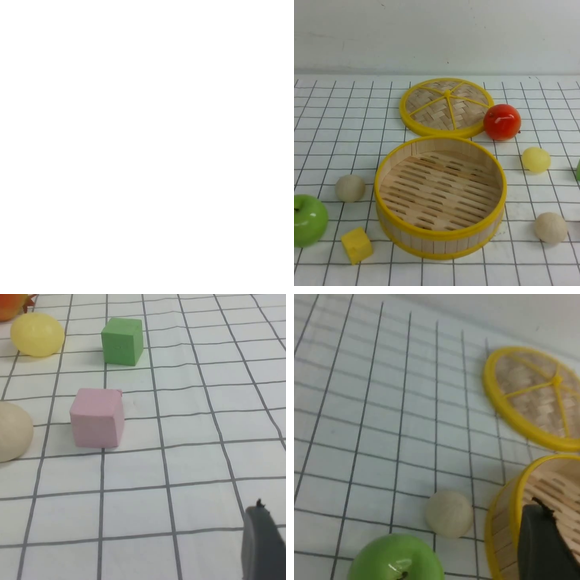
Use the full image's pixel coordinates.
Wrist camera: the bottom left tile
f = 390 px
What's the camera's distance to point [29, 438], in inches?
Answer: 12.0 in
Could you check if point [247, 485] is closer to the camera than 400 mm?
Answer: Yes
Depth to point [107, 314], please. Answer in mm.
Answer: 490 mm
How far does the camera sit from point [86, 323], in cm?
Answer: 47.6 cm
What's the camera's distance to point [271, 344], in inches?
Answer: 16.3 in
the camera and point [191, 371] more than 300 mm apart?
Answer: Yes
